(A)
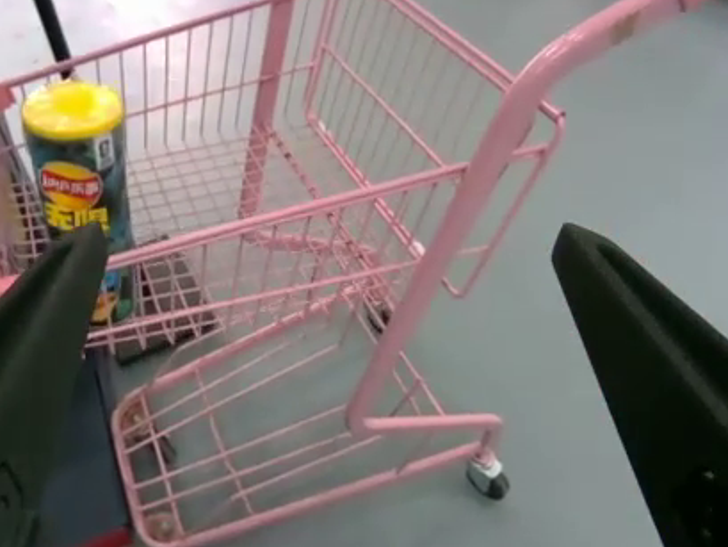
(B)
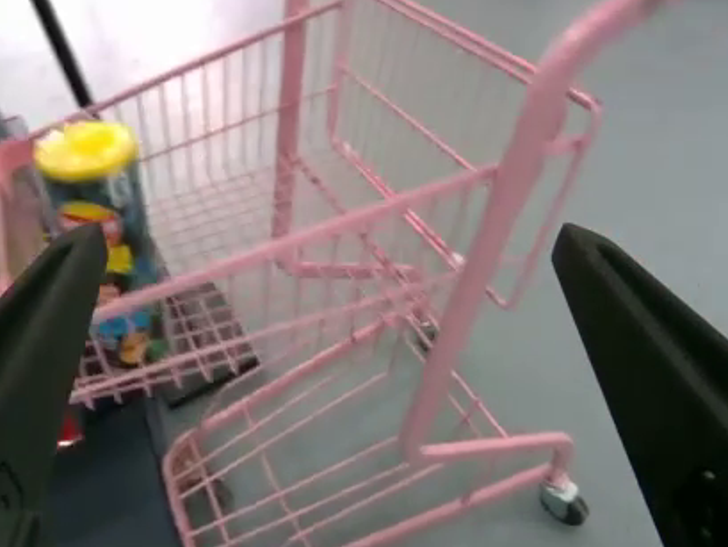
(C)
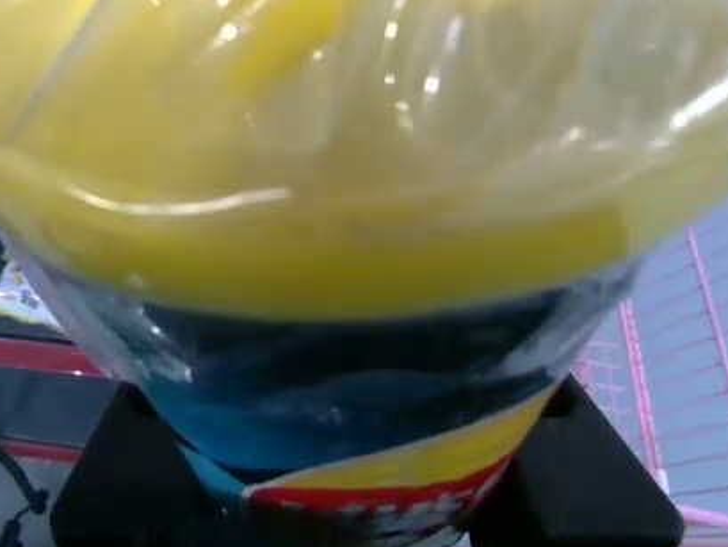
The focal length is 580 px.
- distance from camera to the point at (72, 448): 97.7 cm
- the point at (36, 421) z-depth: 97.2 cm
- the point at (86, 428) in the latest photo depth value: 98.6 cm
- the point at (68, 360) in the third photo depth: 66.3 cm
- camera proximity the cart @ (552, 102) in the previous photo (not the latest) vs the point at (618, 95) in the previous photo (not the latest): the cart @ (552, 102) in the previous photo (not the latest)
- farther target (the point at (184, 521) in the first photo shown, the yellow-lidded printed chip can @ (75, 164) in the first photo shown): the point at (184, 521) in the first photo shown
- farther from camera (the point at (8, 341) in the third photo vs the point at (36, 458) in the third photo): the point at (36, 458) in the third photo
